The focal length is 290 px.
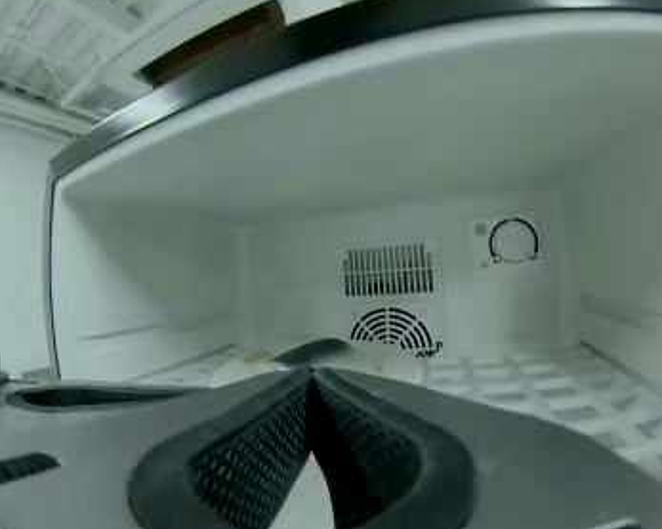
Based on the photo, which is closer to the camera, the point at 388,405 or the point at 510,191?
the point at 388,405

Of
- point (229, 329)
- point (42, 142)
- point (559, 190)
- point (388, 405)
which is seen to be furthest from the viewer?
point (42, 142)

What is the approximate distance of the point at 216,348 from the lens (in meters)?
0.317

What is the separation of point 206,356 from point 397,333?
208mm

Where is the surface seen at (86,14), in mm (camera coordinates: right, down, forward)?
(-2042, -2057, 1379)

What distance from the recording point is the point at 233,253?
344mm

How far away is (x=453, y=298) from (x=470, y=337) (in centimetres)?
4.3

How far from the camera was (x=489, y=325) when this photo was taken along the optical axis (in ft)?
0.897

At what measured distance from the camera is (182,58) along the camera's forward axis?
2.312 meters

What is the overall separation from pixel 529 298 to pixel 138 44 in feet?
10.550

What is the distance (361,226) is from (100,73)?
351.8 centimetres

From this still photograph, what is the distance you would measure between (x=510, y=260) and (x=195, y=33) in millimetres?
2961

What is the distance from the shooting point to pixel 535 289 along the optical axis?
0.258 m

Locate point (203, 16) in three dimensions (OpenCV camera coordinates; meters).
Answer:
(-1.043, -2.050, 1.737)

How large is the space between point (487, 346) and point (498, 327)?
2.2 centimetres

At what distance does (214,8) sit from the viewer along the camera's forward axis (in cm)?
168.7

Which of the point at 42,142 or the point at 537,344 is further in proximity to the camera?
the point at 42,142

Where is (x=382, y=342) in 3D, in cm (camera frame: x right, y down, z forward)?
(5.5, 8.3, 30.5)

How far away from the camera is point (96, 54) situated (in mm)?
1999

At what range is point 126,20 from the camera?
5.577ft

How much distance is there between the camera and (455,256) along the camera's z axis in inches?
11.06

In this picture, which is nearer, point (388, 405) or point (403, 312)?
point (388, 405)

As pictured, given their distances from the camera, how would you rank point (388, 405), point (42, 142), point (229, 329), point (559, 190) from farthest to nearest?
point (42, 142) → point (229, 329) → point (559, 190) → point (388, 405)
